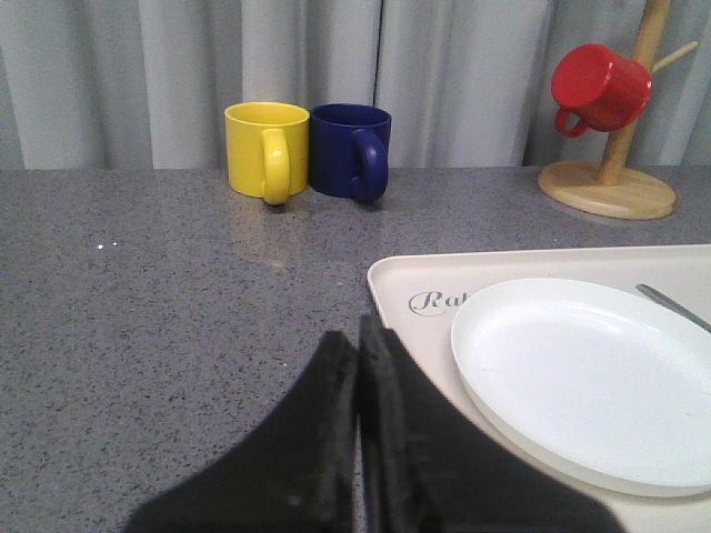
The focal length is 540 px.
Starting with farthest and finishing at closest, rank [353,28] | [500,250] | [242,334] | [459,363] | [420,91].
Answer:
[420,91], [353,28], [500,250], [242,334], [459,363]

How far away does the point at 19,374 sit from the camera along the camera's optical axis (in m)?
0.333

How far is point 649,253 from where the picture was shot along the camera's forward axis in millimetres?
499

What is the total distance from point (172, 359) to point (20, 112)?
395mm

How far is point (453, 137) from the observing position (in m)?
0.684

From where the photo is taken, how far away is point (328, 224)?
533 millimetres

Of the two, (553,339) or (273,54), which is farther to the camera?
(273,54)

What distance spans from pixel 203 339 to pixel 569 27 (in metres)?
0.560

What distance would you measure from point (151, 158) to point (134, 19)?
0.502 ft

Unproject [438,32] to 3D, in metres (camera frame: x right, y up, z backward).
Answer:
(0.093, 0.237, -0.620)

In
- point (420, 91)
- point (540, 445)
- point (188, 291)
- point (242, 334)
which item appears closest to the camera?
point (540, 445)

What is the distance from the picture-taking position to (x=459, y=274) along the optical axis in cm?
46.1

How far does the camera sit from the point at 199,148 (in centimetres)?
64.0

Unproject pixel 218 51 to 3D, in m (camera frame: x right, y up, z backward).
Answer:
(-0.155, 0.214, -0.616)

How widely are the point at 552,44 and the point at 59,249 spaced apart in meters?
0.581

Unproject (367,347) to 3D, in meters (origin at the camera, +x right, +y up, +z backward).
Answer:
(0.002, -0.021, -0.110)

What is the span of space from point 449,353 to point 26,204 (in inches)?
17.19

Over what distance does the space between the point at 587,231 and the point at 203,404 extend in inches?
16.07

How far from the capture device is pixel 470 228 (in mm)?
542

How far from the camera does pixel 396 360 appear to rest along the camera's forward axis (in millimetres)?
101

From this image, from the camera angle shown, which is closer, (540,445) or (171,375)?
(540,445)

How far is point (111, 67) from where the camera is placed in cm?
61.1

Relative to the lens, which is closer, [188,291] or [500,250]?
[188,291]
